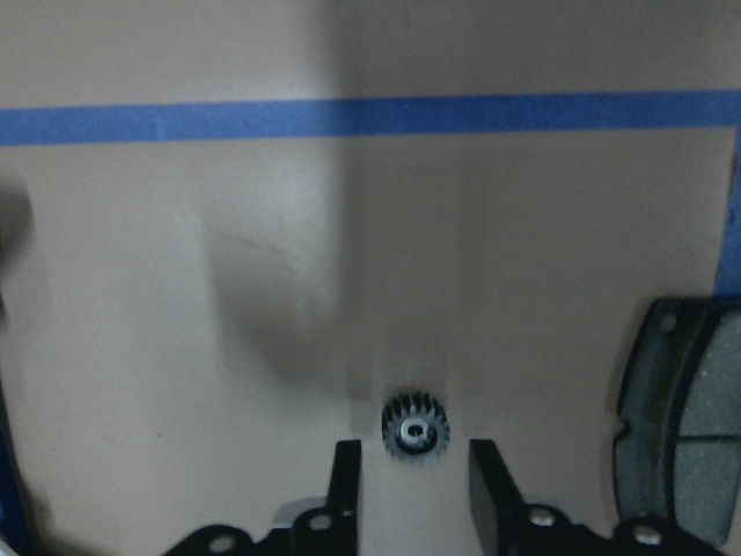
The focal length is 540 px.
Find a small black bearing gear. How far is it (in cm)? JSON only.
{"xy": [415, 428], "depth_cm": 18.4}
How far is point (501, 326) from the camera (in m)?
0.177
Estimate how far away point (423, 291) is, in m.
0.173
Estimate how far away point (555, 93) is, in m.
0.156
